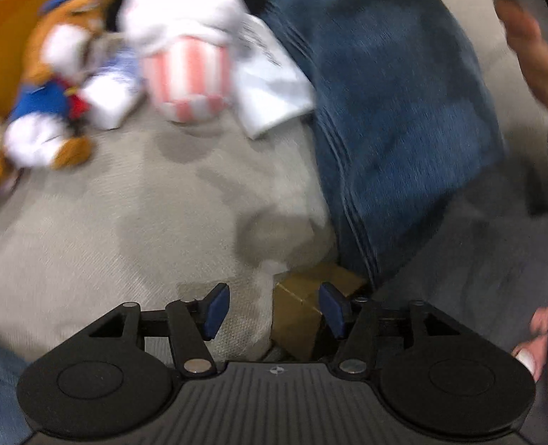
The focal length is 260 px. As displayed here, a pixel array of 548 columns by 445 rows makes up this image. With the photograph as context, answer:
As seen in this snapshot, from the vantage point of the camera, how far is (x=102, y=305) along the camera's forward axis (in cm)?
13.0

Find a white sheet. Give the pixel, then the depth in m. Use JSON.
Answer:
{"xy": [270, 82], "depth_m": 0.171}

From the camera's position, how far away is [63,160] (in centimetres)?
10.9

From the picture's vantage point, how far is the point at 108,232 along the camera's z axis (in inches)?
5.52

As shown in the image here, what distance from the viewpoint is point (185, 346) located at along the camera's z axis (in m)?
0.07

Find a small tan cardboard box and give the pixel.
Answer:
(303,308)

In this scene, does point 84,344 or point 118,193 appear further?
point 118,193

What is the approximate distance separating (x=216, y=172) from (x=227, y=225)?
3.5 cm

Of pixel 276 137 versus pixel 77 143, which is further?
pixel 276 137

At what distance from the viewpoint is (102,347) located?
5.8cm

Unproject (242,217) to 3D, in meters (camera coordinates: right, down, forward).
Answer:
(-0.020, -0.003, 0.168)

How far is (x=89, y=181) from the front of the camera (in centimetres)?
14.1

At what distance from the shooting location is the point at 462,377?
45 mm

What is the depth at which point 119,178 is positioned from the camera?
0.15 m

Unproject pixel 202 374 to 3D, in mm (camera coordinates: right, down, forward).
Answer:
(-18, 39, 58)

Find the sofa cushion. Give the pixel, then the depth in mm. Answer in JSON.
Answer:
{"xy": [140, 220], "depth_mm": 148}

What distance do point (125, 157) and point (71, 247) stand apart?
0.223 ft

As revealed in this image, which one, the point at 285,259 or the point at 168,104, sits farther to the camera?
the point at 285,259

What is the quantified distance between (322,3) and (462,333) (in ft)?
0.70

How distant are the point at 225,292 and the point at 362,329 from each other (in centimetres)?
6.6
